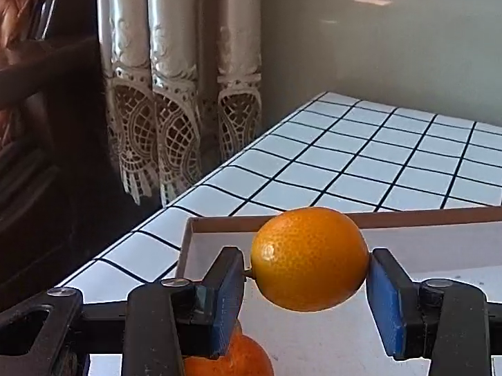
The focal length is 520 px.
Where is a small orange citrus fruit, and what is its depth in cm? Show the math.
Position in the image: (308, 256)
Edge pixels: (310, 207), (310, 311)
Apparent span = 311 - 207 = 104 px
Real span ~ 3.0 cm
Distance from the camera = focal length * real span / apparent span = 520 * 3.0 / 104 = 15.0 cm
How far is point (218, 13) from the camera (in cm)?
60.9
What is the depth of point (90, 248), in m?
0.702
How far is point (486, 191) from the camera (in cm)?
42.7
